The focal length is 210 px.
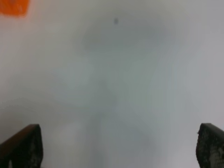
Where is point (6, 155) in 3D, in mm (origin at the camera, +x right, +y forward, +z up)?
(-42, 86, -29)

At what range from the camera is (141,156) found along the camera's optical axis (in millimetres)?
318

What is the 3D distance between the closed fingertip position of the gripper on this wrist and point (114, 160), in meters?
0.21

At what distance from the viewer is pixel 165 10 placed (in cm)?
38.3

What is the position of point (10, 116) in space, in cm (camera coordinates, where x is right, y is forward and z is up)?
(-16.2, 33.9, -5.2)

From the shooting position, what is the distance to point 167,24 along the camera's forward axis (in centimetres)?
37.7

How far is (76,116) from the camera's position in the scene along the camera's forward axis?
0.34 metres

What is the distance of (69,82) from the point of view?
0.35m

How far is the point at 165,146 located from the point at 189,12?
0.771 ft

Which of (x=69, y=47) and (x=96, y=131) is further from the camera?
(x=69, y=47)

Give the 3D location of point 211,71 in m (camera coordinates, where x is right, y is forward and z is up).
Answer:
(0.162, 0.354, 0.021)

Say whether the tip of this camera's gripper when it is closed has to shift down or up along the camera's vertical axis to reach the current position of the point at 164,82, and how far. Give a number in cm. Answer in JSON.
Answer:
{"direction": "up", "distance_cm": 3.3}

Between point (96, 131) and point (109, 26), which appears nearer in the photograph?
point (96, 131)

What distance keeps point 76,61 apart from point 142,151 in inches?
7.09

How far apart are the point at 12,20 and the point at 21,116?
0.17m

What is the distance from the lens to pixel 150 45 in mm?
367

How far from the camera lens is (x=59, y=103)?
343 mm

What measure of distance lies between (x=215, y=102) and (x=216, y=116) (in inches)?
0.90

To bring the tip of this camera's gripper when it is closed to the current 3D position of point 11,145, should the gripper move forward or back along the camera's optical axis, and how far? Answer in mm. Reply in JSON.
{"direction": "back", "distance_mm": 27}

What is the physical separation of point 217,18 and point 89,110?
0.900 ft

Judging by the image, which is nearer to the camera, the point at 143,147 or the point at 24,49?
the point at 143,147

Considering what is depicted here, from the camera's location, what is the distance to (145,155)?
318 mm

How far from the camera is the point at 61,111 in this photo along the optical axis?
13.36 inches

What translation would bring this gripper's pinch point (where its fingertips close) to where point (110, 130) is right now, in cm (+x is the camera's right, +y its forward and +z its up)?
(-0.6, 21.0, -4.1)

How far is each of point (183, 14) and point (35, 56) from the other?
10.56 inches
